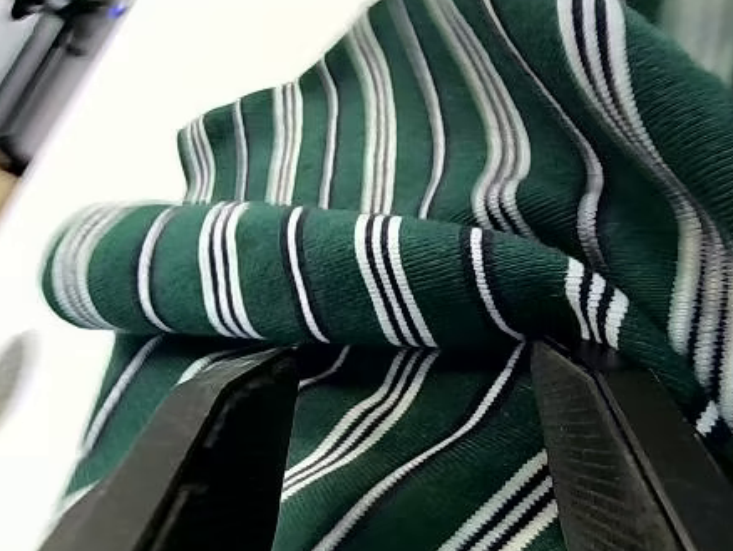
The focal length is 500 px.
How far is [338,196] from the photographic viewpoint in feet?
0.520

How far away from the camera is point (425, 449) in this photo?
10.1 cm

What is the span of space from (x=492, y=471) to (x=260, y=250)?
7.1 centimetres

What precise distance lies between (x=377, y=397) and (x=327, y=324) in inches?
0.80

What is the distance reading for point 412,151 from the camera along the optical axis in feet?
0.473

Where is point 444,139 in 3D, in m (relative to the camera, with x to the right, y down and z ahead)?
(0.020, -0.035, 0.135)

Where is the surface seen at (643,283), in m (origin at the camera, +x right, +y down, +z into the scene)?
(0.049, 0.002, 0.088)

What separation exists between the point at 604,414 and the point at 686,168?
1.88 inches

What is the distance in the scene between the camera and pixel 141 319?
0.136 meters

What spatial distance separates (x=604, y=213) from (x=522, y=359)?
0.105ft

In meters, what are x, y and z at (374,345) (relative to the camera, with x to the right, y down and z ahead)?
(0.002, 0.016, 0.114)

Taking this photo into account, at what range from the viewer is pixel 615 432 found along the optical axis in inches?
2.39

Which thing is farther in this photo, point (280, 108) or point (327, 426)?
point (280, 108)

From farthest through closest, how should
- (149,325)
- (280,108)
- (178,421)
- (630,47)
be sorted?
(280,108) > (149,325) > (630,47) > (178,421)

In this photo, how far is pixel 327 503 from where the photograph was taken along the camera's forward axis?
0.341ft

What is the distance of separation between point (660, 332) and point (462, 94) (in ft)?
0.261

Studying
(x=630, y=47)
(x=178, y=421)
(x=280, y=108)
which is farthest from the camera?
(x=280, y=108)

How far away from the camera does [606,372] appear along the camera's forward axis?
73mm

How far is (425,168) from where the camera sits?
0.450ft

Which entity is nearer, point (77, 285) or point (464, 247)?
point (464, 247)

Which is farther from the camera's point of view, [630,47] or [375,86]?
[375,86]

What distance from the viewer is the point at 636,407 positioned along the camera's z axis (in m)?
0.064

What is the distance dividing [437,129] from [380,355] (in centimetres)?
6.4
